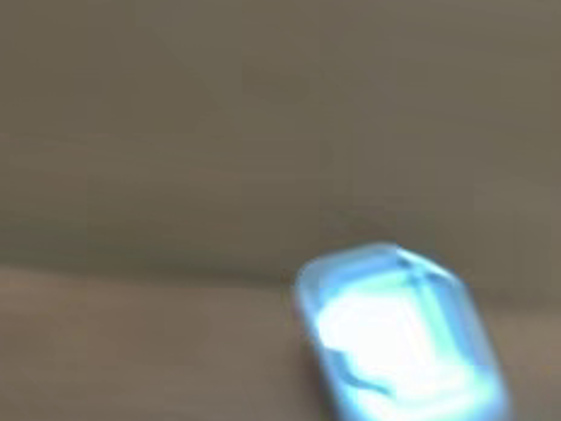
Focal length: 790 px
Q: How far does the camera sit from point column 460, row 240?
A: 23.0 in
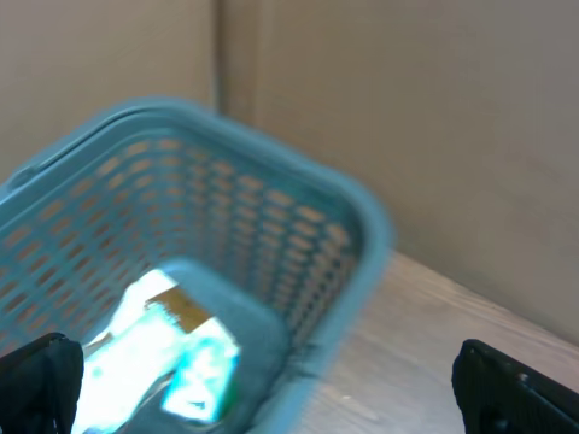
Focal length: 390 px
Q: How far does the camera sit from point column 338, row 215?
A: 14.2 in
